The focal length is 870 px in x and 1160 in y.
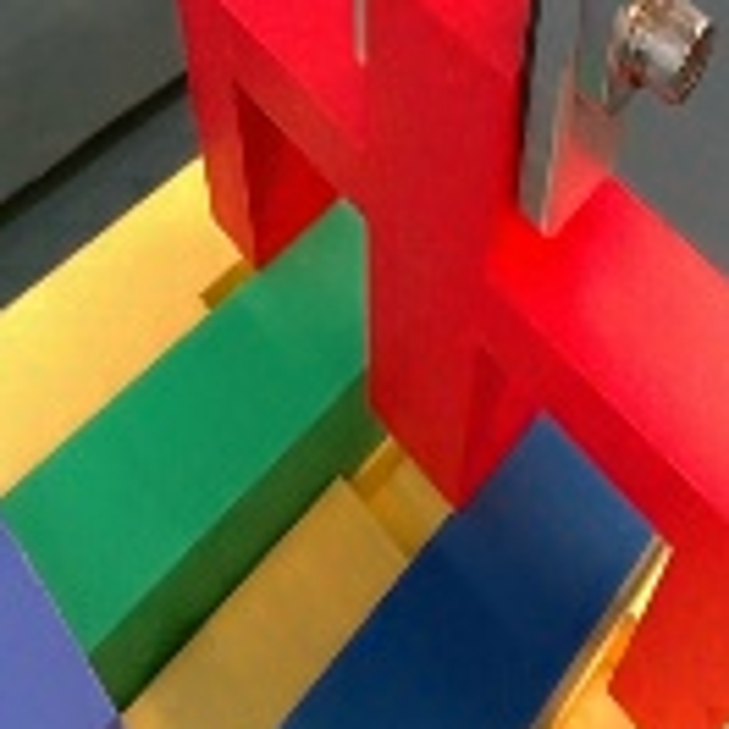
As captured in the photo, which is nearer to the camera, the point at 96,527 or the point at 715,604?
the point at 715,604

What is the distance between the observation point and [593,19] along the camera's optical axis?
10.6 centimetres

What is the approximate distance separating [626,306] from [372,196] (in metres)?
0.05

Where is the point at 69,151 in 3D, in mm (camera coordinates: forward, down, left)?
(353, -65, 119)

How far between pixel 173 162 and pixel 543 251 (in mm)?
244

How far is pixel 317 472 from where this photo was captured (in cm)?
22.8

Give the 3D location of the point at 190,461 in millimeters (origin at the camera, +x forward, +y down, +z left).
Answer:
(207, 17, 40)

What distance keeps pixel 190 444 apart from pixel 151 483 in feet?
0.04

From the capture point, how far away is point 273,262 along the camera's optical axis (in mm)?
233

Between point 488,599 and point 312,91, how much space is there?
9.0 cm

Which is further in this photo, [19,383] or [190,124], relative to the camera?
[190,124]

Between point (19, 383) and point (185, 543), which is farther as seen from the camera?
point (19, 383)

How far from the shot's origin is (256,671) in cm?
21.4

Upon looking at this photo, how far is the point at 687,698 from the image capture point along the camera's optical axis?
159 millimetres

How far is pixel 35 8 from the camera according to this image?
342mm

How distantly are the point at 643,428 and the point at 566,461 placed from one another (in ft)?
0.24

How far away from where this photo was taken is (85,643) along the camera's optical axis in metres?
0.19

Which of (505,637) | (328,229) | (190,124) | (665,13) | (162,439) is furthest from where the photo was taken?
(190,124)

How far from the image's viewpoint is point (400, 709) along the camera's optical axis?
18.0 centimetres

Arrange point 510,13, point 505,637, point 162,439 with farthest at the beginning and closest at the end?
point 162,439, point 505,637, point 510,13

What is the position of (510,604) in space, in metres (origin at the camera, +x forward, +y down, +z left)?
(0.190, 0.039, -0.032)

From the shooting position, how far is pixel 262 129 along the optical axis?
207 millimetres

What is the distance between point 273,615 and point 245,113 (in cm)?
9.2
